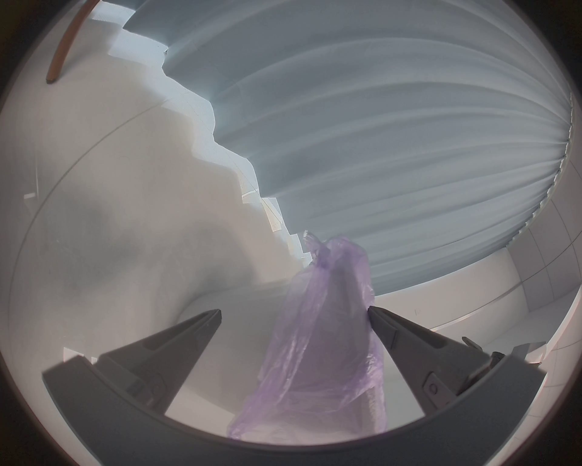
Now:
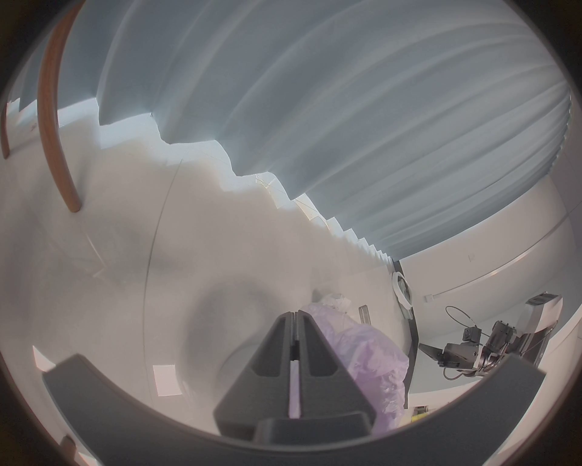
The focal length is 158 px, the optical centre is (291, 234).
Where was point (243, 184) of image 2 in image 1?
[217, 157]
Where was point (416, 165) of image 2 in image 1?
[392, 202]
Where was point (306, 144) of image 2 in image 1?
[297, 142]
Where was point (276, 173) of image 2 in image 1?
[254, 164]
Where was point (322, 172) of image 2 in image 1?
[303, 176]
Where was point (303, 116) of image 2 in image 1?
[308, 107]
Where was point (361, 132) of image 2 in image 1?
[354, 148]
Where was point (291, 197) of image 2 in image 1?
[261, 195]
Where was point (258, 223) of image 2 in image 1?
[216, 203]
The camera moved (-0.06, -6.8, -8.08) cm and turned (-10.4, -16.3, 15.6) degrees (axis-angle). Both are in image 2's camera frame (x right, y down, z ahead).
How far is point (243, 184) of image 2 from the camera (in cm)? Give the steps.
Match in image 1: (217, 157)
Lens distortion: too large to triangulate
Depth by eye ≈ 46.1 cm
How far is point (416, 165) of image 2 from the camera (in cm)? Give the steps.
Match in image 1: (392, 202)
Lens distortion: too large to triangulate
Depth by eye ≈ 43.7 cm
